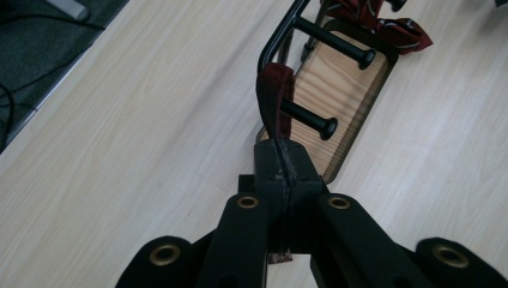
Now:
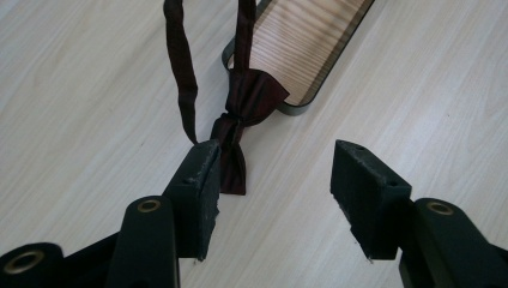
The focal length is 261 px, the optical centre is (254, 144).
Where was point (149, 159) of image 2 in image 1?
[195, 227]
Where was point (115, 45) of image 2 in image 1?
[160, 125]
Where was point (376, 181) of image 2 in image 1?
on the gripper
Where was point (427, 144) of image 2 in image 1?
[432, 208]
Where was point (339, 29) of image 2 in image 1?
[353, 108]
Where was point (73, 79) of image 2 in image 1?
[126, 157]
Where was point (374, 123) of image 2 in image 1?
[386, 190]
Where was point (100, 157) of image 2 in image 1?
[153, 227]
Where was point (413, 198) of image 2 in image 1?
hidden
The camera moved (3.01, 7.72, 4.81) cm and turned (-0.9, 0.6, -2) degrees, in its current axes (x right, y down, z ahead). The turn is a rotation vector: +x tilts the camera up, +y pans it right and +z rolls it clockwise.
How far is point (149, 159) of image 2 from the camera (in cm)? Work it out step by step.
In image 1: (195, 227)
Lens distortion: small
With the camera's turn undone = (195, 227) rotated by (0.9, -0.6, 2) degrees = (190, 221)
Disparity in y = 221 − 159 = 62 px
Pixels from centre = 221 − 144 = 77 px
Depth = (focal length × move down − pixels from centre × move ahead) ÷ disparity = (261 × 7.72 − 77 × 4.81) ÷ 62 = (2014.92 − 370.37) ÷ 62 = 1644.55 ÷ 62 = 26.5 cm
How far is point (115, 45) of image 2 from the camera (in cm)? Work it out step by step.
In image 1: (160, 125)
Lens distortion: small
With the camera's turn undone = (160, 125) rotated by (0.9, -0.6, 2) degrees = (158, 117)
Disparity in y = 117 − 45 = 72 px
Pixels from centre = 117 − 144 = -27 px
Depth = (focal length × move down − pixels from centre × move ahead) ÷ disparity = (261 × 7.72 − (-27) × 4.81) ÷ 72 = (2014.92 − (-129.87)) ÷ 72 = 2144.79 ÷ 72 = 29.8 cm
